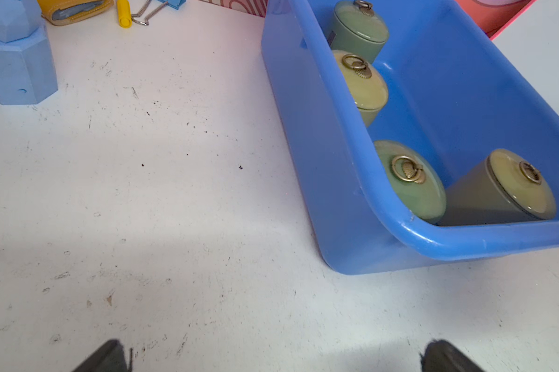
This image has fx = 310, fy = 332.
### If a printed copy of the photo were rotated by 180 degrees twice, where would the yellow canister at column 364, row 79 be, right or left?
right

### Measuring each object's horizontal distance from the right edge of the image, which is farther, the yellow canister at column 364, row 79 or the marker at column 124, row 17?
the marker

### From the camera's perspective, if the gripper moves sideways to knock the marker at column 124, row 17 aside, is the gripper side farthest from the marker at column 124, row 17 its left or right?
right

